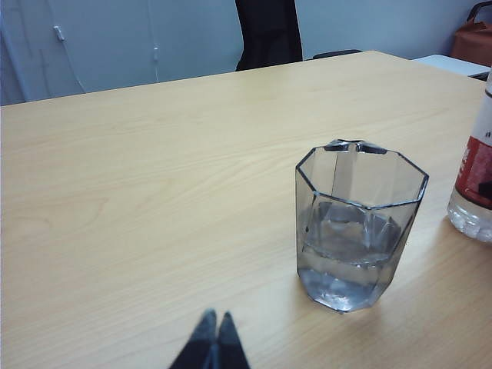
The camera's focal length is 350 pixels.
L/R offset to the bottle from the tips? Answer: Right by 20.2 centimetres.
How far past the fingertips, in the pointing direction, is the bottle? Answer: Approximately 20.4 centimetres.
